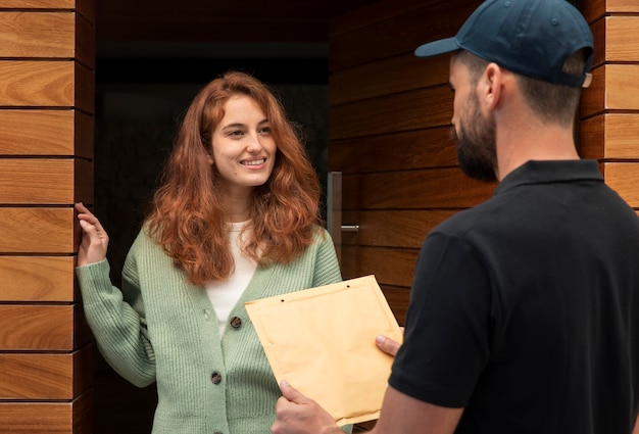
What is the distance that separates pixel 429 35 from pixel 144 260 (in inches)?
54.9

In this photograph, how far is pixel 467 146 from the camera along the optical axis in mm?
1304

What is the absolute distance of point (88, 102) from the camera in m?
2.58

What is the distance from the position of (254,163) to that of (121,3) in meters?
2.15

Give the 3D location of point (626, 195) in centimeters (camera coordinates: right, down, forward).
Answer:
(82, -6, 238)

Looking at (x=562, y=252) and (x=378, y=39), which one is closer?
(x=562, y=252)

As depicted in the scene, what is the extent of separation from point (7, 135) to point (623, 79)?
1.66 m

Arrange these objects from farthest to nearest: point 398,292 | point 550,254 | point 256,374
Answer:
point 398,292 → point 256,374 → point 550,254

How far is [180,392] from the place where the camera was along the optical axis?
7.51ft

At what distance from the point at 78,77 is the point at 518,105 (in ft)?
5.09

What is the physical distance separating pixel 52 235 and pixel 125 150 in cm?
416

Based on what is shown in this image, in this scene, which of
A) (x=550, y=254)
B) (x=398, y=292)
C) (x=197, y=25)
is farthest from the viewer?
(x=197, y=25)

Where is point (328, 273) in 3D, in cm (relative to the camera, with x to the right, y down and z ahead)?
(2, 15, 244)

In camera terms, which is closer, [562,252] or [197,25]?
[562,252]

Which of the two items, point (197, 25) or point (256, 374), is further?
point (197, 25)

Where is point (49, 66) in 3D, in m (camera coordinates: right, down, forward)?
(-0.73, -0.41, 2.41)

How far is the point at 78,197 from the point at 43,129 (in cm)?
21

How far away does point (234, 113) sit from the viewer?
95.8 inches

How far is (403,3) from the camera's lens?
3.30 meters

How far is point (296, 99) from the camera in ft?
21.1

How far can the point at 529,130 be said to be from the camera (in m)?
1.25

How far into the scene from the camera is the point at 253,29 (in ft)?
15.2

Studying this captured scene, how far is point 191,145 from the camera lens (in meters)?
2.47
